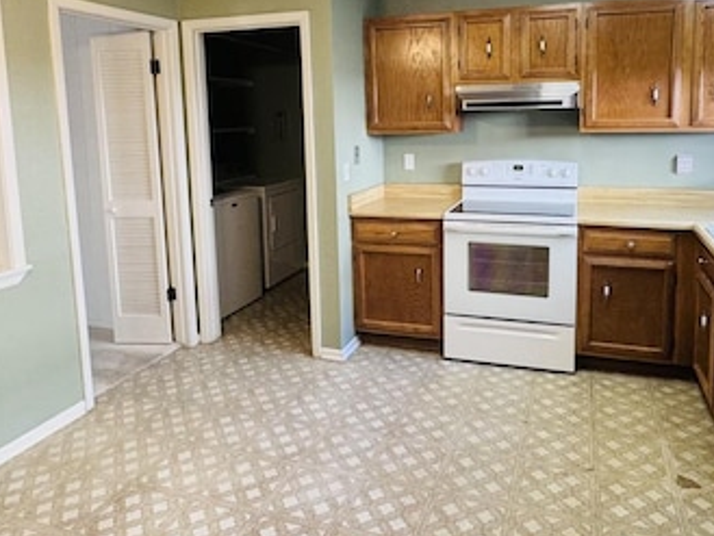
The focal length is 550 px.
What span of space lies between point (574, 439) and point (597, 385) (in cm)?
59

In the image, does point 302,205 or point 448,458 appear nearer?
point 448,458

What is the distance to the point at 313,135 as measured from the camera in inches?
129

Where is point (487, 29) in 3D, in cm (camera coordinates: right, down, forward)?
(83, -151, 321)

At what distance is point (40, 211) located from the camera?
276 centimetres

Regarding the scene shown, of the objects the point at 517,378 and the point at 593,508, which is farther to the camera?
the point at 517,378

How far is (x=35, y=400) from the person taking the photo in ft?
9.55

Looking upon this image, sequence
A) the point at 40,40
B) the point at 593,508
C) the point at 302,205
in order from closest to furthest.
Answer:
the point at 593,508 → the point at 40,40 → the point at 302,205

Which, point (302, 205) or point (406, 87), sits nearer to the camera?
point (406, 87)

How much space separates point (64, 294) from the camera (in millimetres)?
2958

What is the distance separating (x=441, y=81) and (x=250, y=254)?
2178 mm

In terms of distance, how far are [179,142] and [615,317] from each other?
9.23 feet

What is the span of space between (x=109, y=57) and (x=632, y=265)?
336cm

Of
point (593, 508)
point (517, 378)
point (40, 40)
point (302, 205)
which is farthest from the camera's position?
point (302, 205)

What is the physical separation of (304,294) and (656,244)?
292cm

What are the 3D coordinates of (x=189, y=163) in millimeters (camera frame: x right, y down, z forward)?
(-1047, -693, 3554)

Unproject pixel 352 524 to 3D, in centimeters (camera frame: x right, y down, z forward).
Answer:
(0, 92, 224)

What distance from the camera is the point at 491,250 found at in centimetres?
320

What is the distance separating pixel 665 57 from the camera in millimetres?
2898

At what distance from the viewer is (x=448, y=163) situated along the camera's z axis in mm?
3808

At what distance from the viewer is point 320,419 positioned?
9.63ft

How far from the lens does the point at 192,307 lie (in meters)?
3.84

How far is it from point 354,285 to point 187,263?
3.59 ft
